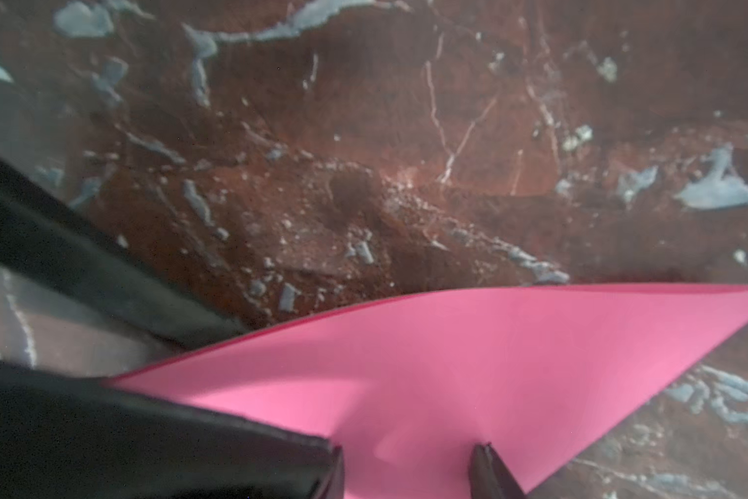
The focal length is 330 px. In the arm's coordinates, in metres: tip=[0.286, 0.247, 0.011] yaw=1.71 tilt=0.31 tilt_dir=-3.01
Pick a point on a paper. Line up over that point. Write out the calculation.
Paper: pixel (417, 376)
Going straight down, the gripper lands at: (406, 463)
Gap right in the image ≈ 0.003 m
Gap up in the image ≈ 0.026 m
Image right, in the arm's axes = (cos(yaw), sin(yaw)) = (cos(1.71), sin(1.71)) = (-0.139, 0.990)
Image up, in the arm's axes = (-sin(yaw), cos(yaw)) = (-0.990, -0.139)
Move = gap right × image right + gap up × image up = 0.003 × (-0.139, 0.990) + 0.026 × (-0.990, -0.139) = (-0.026, -0.001) m
Target = tip + move = (0.286, 0.247) + (-0.026, -0.001) = (0.260, 0.246) m
Length of the move = √((-0.026)² + (-0.001)²) = 0.026 m
Lined up before moving (within 0.02 m)? 0.026 ≥ 0.02, so no
